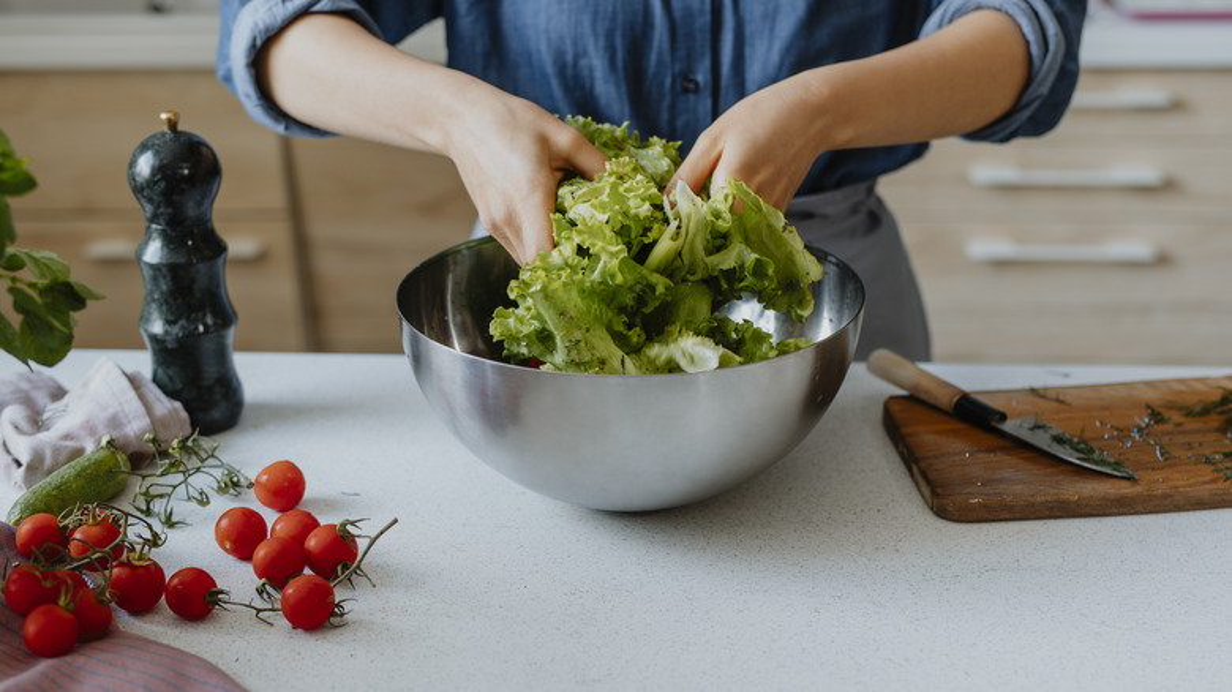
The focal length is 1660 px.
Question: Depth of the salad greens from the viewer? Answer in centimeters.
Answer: 97.1 centimeters

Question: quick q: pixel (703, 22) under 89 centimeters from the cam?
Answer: No

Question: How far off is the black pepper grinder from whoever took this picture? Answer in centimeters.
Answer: 110.4 centimeters

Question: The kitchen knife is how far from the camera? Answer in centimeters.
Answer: 110.6 centimeters

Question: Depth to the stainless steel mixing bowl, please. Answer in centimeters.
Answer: 93.2 centimeters

